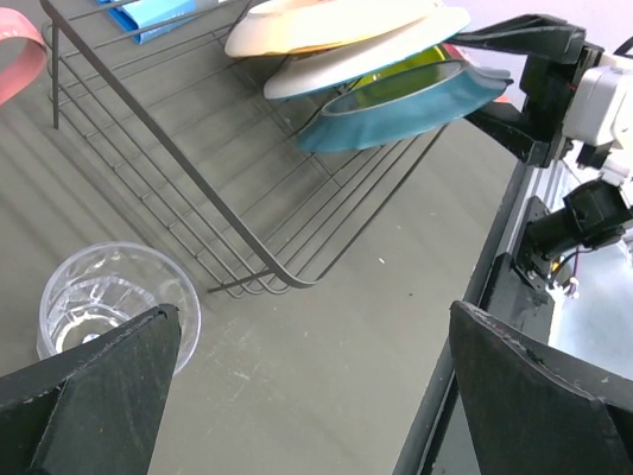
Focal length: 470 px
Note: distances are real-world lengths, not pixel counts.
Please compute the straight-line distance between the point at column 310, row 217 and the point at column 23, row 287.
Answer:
about 0.265 m
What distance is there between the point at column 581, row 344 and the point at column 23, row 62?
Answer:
about 0.764 m
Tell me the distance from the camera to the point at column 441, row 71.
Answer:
about 0.423 m
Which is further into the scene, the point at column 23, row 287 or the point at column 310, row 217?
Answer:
the point at column 310, row 217
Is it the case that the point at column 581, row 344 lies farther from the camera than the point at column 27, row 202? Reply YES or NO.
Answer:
YES
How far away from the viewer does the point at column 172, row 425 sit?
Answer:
about 0.319 m
